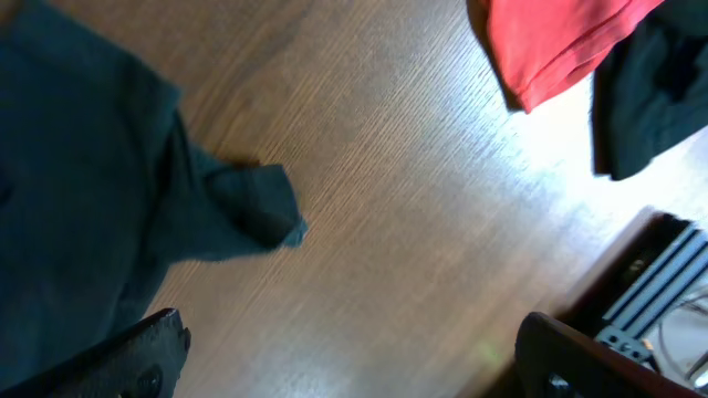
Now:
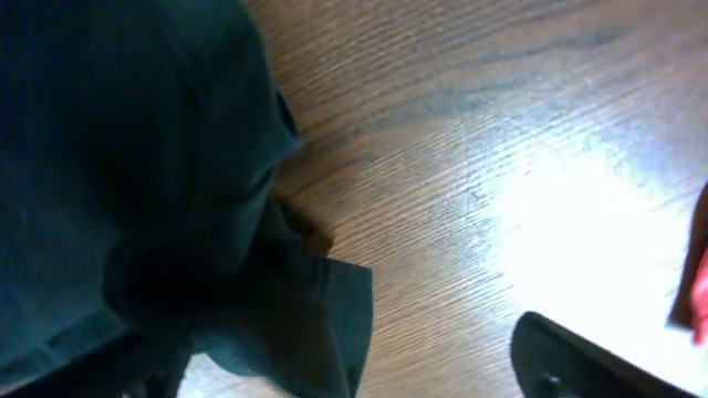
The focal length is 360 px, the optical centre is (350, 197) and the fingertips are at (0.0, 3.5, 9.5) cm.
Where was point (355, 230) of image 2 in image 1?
[268, 151]
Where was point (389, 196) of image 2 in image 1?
[274, 119]
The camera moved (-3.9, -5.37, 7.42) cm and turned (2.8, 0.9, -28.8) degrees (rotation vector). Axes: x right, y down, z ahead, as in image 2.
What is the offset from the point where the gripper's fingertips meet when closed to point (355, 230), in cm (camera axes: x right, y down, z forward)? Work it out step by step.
In image 1: (268, 151)
Lens distortion: small
Corrected for the turn = (268, 151) rotated by (-2.8, -0.9, 28.8) degrees = (291, 133)
Disparity in y = 133 - 230 = -97 px
Pixels from centre = 133 - 197 = -64 px
Depth = (focal length * move down - pixels from centre * move ahead) / disparity = (360 * (-5.37) - (-64) * 7.42) / (-97) = (-1933.2 - (-474.88)) / (-97) = -1458.32 / (-97) = 15.0 cm
Right of the camera = (x - centre x) * depth / focal length = (355 - 350) * 15.0 / 360 = 0.2 cm
Down from the camera = (y - centre y) * depth / focal length = (230 - 197) * 15.0 / 360 = 1.4 cm
Offset = (right, down, depth) - fingertips = (0.2, 1.4, 15.0) - (0.0, 3.5, 9.5) = (0.2, -2.1, 5.5) cm
If I closed now, would that point be between the fingertips? no
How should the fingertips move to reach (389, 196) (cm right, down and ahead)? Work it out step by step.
In image 1: (274, 119)
Lens distortion: small
Corrected for the turn = (274, 119) rotated by (-2.8, -0.9, 28.8) degrees = (312, 108)
Disparity in y = 108 - 196 = -88 px
Pixels from centre = 108 - 197 = -89 px
Depth = (focal length * move down - pixels from centre * move ahead) / disparity = (360 * (-5.37) - (-89) * 7.42) / (-88) = (-1933.2 - (-660.38)) / (-88) = -1272.82 / (-88) = 14.5 cm
Right of the camera = (x - centre x) * depth / focal length = (389 - 350) * 14.5 / 360 = 1.6 cm
Down from the camera = (y - centre y) * depth / focal length = (196 - 197) * 14.5 / 360 = 0.0 cm
Offset = (right, down, depth) - fingertips = (1.6, 0.0, 14.5) - (0.0, 3.5, 9.5) = (1.6, -3.5, 5.0) cm
If I closed now, would that point be between the fingertips? no
